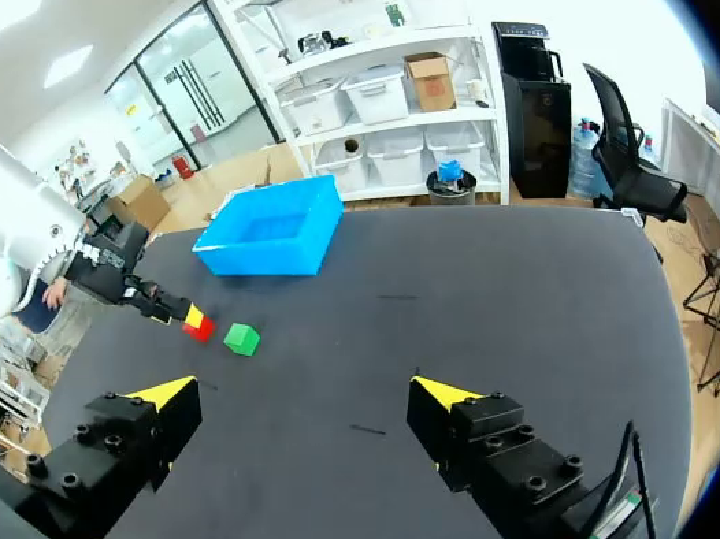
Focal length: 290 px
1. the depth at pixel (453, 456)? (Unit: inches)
It's about 2.8 inches away.
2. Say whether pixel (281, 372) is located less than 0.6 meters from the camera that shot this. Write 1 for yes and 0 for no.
1
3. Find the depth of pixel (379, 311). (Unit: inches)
Roughly 13.5 inches from the viewpoint.
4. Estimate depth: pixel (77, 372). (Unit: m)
The camera is 0.400 meters from pixel (77, 372).
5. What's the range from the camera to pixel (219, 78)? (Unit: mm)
Depth: 2741 millimeters.
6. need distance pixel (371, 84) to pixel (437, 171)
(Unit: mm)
Straight line: 529 millimeters.
